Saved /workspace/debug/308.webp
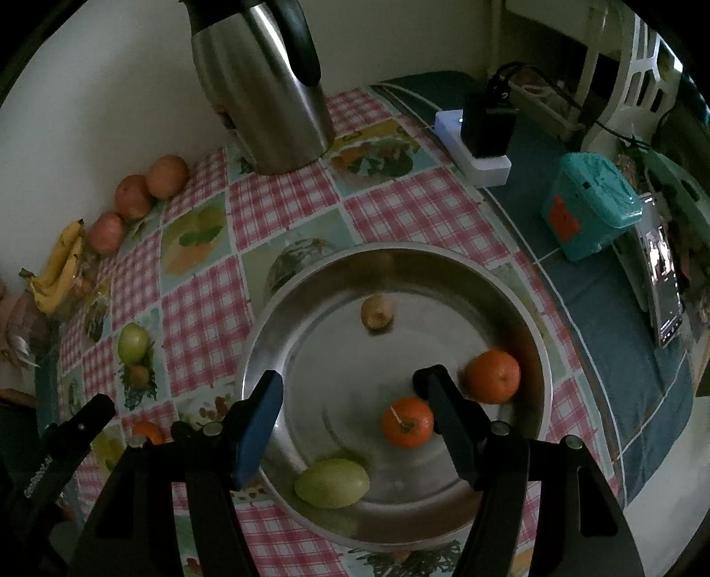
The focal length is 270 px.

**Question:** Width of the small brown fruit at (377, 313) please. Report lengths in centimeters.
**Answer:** 2.6

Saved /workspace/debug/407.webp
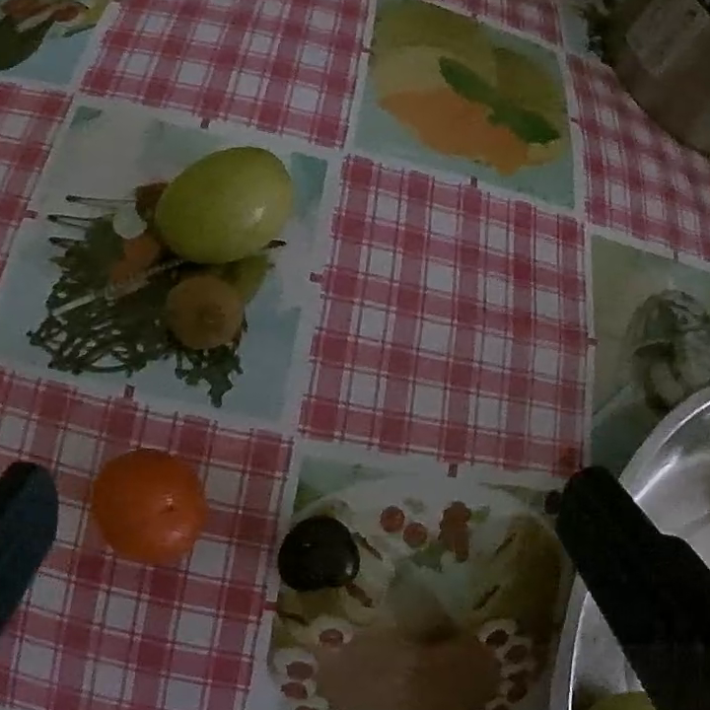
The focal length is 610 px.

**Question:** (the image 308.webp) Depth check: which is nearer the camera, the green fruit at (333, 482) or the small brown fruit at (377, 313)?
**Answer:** green fruit

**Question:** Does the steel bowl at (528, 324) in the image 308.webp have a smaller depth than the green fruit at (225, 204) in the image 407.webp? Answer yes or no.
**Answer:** Yes.

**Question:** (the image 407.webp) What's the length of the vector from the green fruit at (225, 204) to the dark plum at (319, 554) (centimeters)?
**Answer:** 12.1

